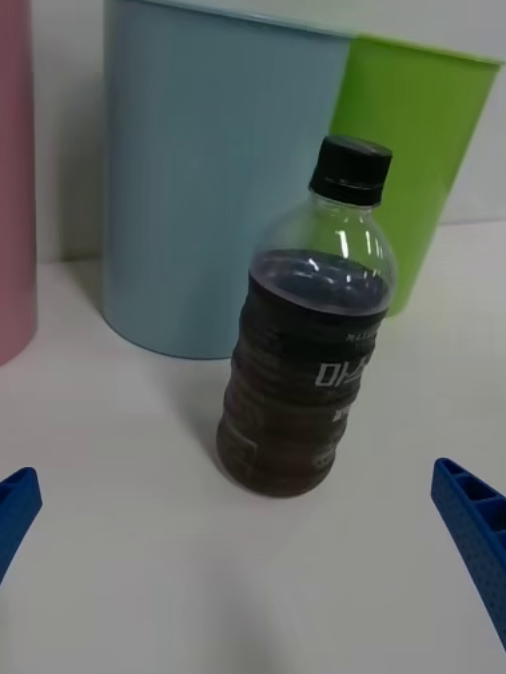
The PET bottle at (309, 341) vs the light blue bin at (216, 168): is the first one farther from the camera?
No
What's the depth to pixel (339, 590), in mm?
The camera is 241 millimeters from pixel (339, 590).
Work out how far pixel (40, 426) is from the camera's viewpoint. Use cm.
30.3 centimeters.
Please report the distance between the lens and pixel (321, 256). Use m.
The depth is 0.225 meters.
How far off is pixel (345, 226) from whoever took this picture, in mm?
Around 225 millimeters.
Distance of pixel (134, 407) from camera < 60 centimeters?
Yes
